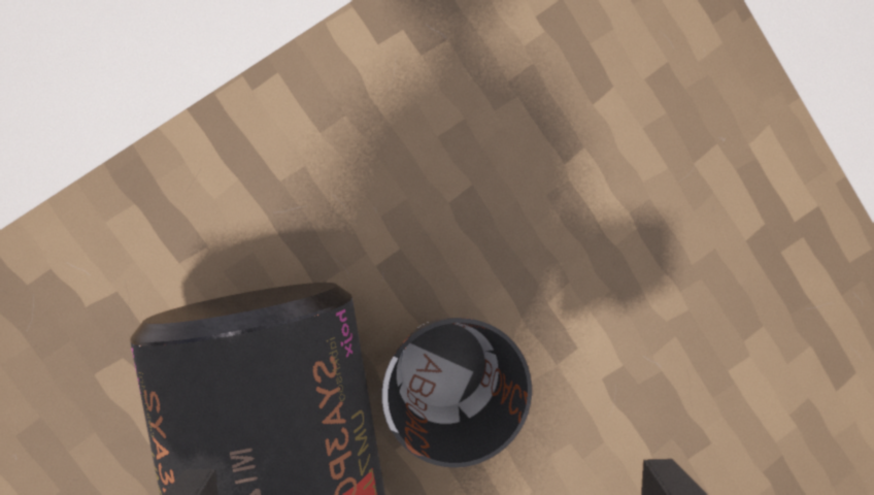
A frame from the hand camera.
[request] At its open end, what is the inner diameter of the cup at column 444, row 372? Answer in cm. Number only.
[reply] 4.5
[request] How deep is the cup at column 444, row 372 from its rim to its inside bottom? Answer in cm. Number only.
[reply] 3.5
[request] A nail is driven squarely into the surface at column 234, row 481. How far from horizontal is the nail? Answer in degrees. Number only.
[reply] 84
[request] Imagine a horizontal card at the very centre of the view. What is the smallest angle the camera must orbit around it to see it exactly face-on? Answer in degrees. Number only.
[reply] 8
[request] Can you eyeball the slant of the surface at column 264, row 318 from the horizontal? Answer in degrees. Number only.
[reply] 48
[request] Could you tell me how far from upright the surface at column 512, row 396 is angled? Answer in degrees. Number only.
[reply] 10
